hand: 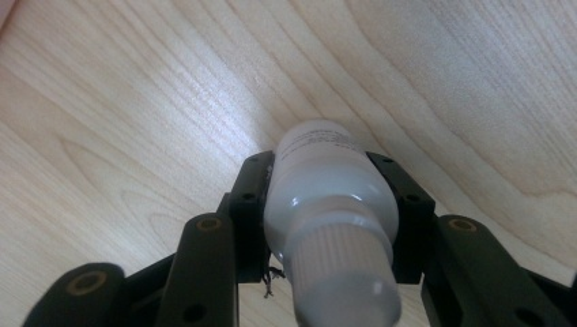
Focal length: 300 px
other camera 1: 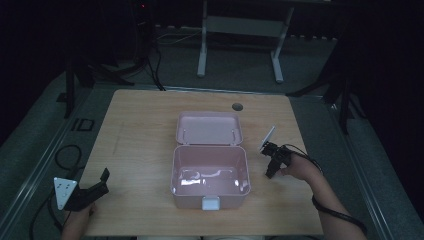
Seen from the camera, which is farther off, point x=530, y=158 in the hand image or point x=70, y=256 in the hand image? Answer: point x=70, y=256 in the hand image
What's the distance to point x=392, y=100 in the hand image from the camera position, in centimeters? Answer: 10.4
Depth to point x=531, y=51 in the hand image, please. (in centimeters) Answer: 9.6
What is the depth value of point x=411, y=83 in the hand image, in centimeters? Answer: 10.2
